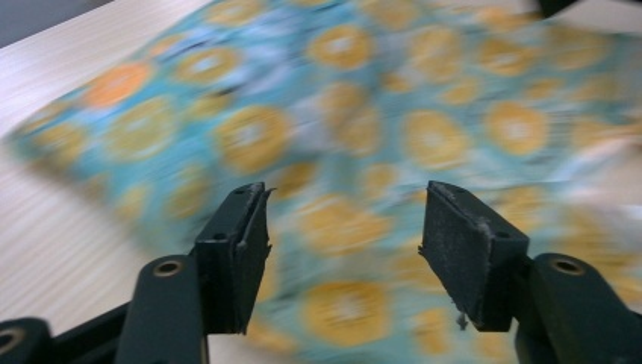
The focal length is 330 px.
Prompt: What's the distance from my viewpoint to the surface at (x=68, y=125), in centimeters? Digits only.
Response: 21.1

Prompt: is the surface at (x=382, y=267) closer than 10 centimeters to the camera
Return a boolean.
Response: False

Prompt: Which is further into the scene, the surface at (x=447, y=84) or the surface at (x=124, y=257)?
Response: surface at (x=447, y=84)

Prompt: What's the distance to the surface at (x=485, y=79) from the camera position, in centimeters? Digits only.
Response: 30.0

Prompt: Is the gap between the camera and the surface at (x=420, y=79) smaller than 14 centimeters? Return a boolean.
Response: False

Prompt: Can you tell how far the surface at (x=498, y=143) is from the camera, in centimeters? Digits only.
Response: 25.7

